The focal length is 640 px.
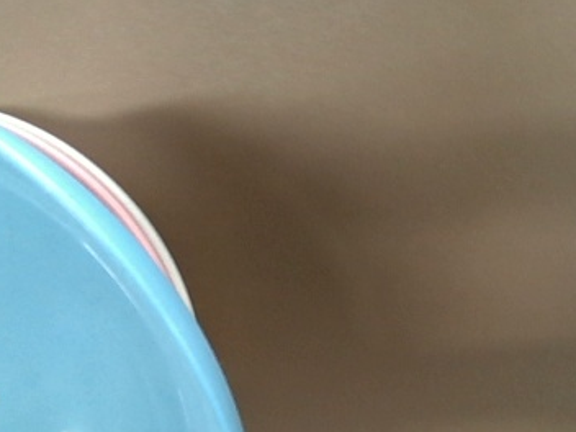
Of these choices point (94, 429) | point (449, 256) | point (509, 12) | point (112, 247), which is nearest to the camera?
point (112, 247)

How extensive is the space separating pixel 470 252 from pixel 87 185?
0.139 metres

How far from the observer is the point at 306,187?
239 mm

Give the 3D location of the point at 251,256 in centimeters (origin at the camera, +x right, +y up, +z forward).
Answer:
(-1.4, -1.6, 24.9)

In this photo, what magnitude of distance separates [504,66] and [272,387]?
15.1 cm

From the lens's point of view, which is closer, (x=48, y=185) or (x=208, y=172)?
(x=48, y=185)

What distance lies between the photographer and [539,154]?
0.220 metres

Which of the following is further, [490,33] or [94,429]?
[490,33]

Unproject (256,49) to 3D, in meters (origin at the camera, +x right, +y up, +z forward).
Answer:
(-0.011, 0.059, 0.233)

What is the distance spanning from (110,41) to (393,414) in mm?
182

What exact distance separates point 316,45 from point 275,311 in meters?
0.102

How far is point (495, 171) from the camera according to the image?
22.4 centimetres

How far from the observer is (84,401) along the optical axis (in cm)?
17.6

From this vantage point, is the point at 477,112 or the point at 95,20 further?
the point at 95,20

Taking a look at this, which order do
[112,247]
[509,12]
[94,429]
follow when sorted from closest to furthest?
[112,247] → [94,429] → [509,12]

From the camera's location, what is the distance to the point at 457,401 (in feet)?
0.801

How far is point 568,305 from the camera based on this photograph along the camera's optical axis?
0.747 feet

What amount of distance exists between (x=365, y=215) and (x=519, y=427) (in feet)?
0.343

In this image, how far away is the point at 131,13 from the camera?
0.239 m

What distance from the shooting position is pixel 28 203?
16.0cm

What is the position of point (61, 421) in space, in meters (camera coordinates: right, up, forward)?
(-0.067, -0.060, 0.181)

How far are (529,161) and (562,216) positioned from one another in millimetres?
23

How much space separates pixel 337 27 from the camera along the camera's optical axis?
8.88 inches
